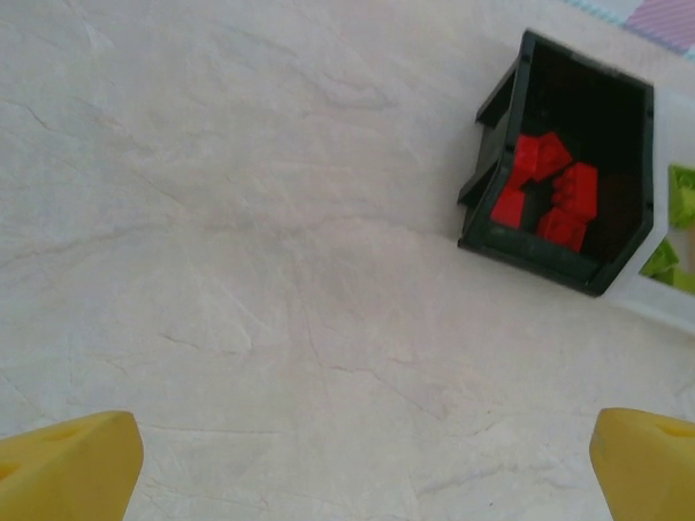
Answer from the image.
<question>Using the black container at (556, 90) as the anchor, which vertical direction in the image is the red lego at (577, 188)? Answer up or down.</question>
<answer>Down</answer>
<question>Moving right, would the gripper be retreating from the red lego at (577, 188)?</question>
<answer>Nope</answer>
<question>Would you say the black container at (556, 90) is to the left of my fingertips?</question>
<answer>Nope</answer>
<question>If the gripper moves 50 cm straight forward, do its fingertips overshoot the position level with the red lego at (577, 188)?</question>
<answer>Yep</answer>
